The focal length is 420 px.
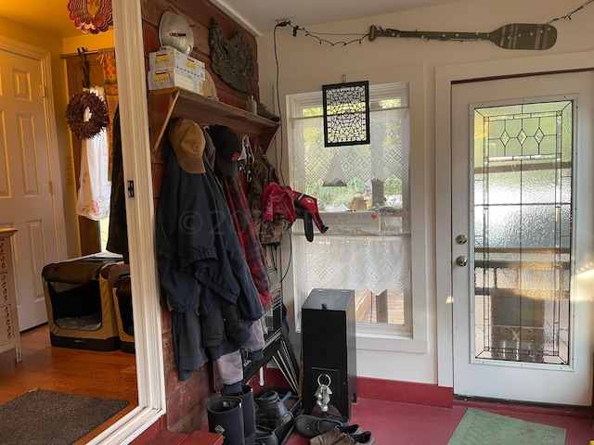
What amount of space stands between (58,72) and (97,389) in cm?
273

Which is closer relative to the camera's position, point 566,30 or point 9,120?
point 566,30

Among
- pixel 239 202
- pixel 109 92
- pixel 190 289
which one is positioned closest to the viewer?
pixel 190 289

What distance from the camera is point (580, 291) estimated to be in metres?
2.37

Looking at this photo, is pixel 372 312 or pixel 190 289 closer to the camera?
pixel 190 289

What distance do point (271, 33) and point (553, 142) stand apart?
71.2 inches

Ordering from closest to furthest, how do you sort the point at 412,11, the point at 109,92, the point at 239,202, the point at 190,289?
1. the point at 190,289
2. the point at 239,202
3. the point at 412,11
4. the point at 109,92

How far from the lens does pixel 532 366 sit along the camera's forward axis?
2463mm

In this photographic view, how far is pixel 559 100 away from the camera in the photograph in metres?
2.33

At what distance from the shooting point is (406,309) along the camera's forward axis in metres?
2.65

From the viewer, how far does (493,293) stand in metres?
2.52

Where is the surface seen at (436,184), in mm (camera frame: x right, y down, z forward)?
(827, -228, 2492)

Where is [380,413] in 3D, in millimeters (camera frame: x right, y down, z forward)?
(498, 1137, 2498)

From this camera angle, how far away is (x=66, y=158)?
3.69 metres

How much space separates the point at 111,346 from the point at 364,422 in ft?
5.74

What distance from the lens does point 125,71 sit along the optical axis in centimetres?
171

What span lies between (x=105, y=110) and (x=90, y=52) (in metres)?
0.72

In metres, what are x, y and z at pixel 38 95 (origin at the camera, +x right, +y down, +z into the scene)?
(-2.13, -1.05, 3.47)

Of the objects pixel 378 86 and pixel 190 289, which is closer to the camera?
pixel 190 289

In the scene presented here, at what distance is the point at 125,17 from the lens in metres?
1.69

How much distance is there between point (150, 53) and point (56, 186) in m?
2.37

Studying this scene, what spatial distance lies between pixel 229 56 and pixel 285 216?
0.96 m

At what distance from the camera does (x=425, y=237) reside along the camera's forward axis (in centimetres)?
253
